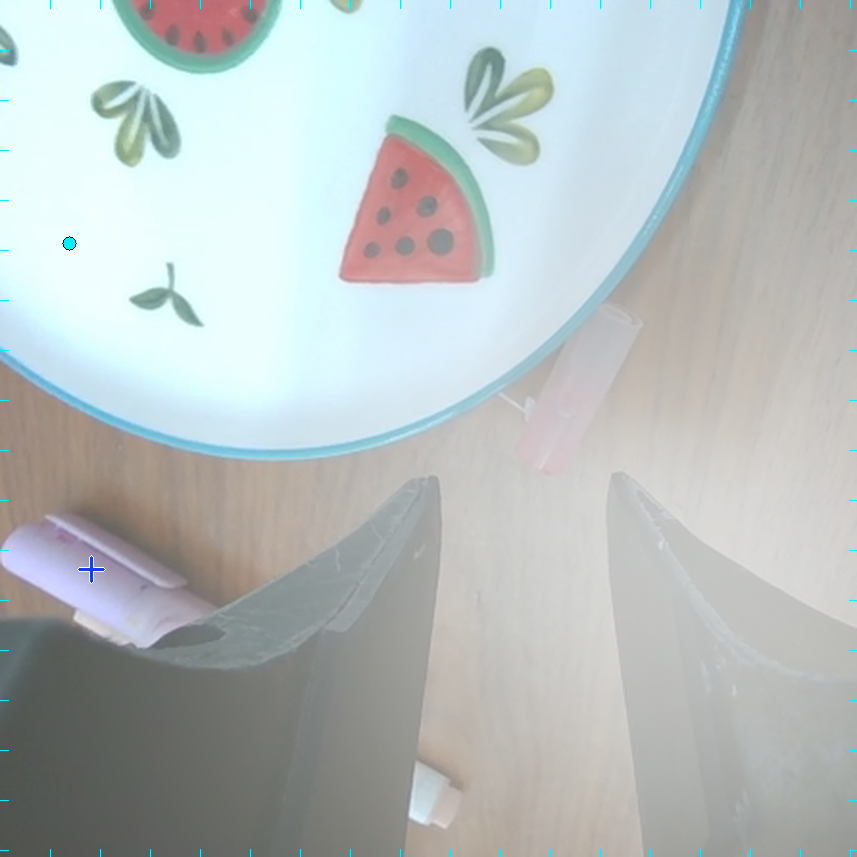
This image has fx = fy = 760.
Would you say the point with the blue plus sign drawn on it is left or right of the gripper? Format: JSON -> {"value": "left"}
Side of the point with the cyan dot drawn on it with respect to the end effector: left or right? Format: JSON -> {"value": "left"}
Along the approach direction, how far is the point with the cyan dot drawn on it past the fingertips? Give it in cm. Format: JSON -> {"value_cm": 6.1}
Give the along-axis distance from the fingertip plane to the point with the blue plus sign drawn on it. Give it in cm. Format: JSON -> {"value_cm": 1.2}
